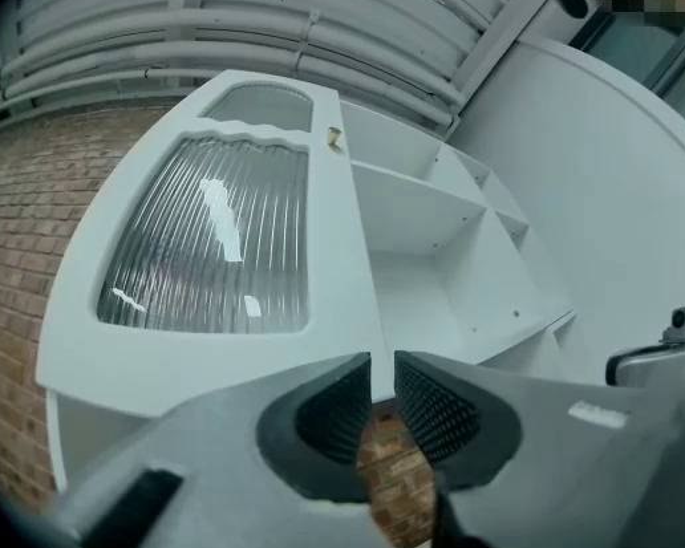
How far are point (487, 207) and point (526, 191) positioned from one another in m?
0.718

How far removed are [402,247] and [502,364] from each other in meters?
0.411

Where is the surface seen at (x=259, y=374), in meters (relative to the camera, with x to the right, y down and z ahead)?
(-0.061, 0.073, 0.136)

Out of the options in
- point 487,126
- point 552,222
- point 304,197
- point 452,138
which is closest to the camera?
point 304,197

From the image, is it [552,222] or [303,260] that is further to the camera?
[552,222]

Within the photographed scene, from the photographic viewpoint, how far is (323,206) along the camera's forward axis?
8.22 inches

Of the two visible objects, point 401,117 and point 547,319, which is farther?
point 401,117

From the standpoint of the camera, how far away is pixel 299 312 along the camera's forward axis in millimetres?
167

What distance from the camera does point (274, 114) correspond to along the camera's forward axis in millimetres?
288

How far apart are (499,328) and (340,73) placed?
125.1cm

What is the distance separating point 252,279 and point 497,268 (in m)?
0.508

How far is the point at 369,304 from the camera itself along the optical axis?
0.173 m

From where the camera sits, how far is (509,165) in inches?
31.78

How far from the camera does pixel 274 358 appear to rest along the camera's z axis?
140 millimetres

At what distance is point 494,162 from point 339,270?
4.404 feet

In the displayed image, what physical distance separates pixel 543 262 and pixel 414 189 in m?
0.550

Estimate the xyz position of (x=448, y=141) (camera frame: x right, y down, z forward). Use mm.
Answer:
(796, -1038, 1221)

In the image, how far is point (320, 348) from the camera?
151 mm

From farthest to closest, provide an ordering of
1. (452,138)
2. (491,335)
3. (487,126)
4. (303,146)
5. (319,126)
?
(452,138), (487,126), (491,335), (319,126), (303,146)

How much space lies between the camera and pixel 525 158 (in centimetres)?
70.8

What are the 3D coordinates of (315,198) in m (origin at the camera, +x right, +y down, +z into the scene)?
(-0.031, -0.082, 0.210)

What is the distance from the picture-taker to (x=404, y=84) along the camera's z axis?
3.272 feet

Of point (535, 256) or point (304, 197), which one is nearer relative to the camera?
point (304, 197)
